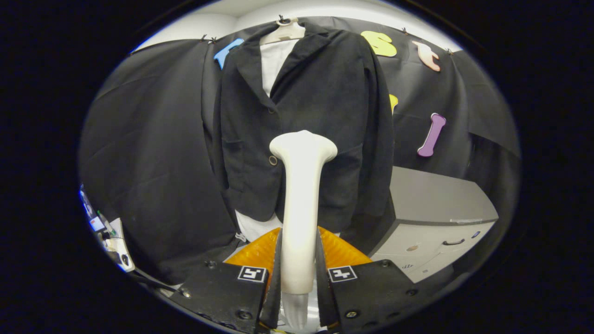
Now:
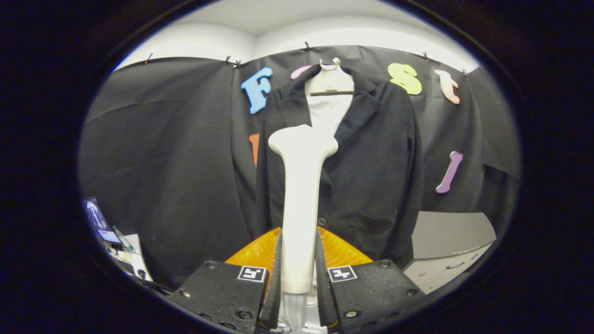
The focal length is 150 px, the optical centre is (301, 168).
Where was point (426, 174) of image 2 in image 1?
[403, 132]
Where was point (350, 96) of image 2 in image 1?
[300, 39]
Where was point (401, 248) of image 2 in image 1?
[378, 205]
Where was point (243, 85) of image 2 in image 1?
[216, 56]
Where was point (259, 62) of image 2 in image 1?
[233, 36]
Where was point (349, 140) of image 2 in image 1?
[294, 69]
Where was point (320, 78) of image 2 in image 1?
[276, 32]
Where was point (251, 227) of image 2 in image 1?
[225, 194]
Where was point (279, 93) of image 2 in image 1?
[237, 48]
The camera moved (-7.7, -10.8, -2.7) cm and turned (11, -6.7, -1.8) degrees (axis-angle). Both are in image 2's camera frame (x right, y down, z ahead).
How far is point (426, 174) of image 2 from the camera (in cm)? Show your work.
Match in image 1: (403, 132)
Lens distortion: too large to triangulate
Depth by eye ≈ 58.5 cm
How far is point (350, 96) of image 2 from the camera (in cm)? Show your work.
Match in image 1: (300, 39)
Lens distortion: too large to triangulate
Depth by eye ≈ 29.7 cm
